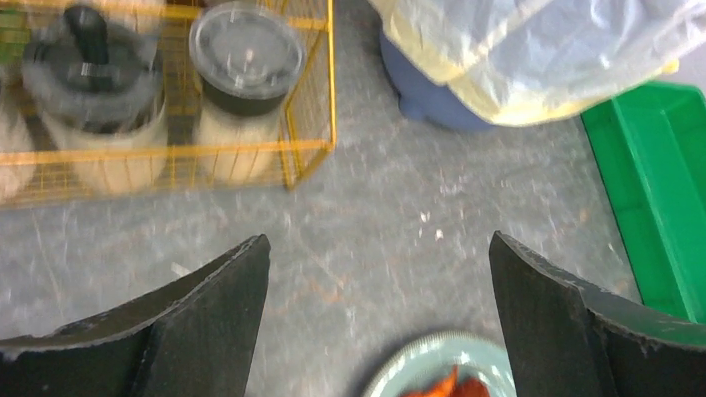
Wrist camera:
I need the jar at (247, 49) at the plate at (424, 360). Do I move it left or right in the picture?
right
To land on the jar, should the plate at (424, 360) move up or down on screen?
up
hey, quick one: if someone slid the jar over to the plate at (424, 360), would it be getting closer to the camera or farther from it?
farther
